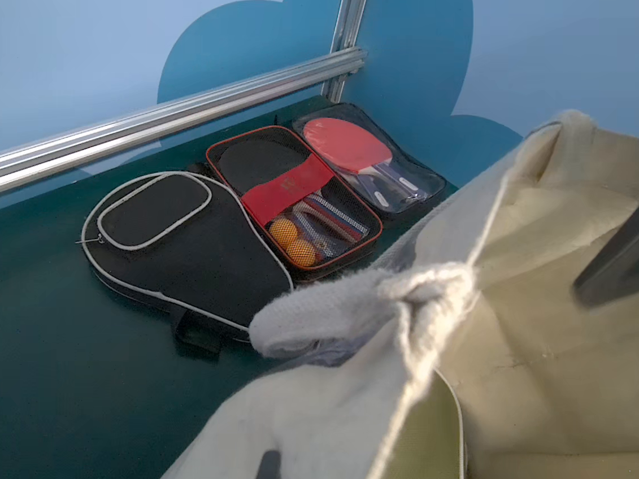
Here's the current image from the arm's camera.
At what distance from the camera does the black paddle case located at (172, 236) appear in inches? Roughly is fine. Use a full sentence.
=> The black paddle case located at (172, 236) sits 17 inches from the camera.
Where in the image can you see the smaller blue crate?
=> I can't spot any smaller blue crate.
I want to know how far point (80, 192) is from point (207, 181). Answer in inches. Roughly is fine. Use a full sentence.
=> The distance separating point (80, 192) and point (207, 181) is roughly 6 inches.
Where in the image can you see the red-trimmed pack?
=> (296, 201)
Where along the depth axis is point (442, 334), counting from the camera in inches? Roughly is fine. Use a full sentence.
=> Looking through the camera, point (442, 334) is about 3 inches away.
